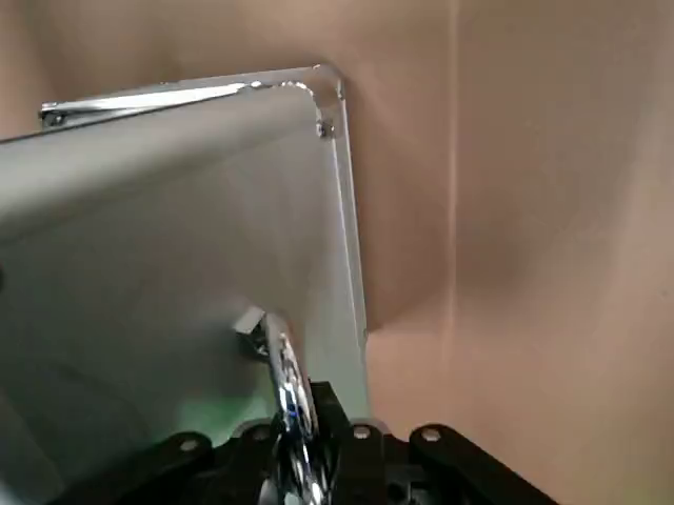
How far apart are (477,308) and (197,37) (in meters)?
0.315

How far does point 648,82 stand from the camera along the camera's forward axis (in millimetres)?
239

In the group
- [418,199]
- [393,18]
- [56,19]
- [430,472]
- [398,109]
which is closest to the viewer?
[430,472]

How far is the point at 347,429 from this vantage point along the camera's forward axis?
4.30 inches

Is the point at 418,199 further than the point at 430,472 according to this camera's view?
Yes

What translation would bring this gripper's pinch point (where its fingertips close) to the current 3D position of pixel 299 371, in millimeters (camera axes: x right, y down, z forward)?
(-4, -15, -20)

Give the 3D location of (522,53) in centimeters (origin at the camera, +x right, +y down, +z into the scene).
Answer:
(11.5, -12.5, 25.1)

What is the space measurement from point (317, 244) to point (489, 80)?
6.46 inches

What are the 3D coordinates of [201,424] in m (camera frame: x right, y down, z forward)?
(-0.047, 0.058, 0.138)

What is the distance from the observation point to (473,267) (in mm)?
333

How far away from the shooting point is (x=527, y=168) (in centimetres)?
28.4

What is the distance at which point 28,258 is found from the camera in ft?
0.283

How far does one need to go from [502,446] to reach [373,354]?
0.551 feet

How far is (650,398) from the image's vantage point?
13.38 inches

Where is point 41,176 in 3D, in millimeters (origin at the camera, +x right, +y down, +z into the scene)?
(-65, -17, 88)

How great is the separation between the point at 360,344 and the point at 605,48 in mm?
239

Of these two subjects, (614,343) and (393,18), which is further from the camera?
(614,343)

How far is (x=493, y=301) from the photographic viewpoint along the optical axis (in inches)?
13.48

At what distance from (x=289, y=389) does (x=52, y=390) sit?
0.205ft

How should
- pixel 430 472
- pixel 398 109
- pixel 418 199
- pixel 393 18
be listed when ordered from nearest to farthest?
pixel 430 472, pixel 393 18, pixel 398 109, pixel 418 199

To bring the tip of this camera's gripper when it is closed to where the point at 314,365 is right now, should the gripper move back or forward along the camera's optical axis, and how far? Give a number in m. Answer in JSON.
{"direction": "forward", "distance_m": 0.050}

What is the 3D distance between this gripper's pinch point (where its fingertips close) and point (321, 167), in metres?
0.104

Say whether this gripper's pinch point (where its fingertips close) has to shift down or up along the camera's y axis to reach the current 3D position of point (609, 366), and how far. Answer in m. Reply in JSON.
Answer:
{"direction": "down", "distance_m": 0.039}

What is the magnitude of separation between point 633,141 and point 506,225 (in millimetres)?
94

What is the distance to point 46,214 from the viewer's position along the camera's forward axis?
0.088 metres

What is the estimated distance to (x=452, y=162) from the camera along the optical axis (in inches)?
11.72

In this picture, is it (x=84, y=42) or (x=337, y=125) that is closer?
(x=337, y=125)
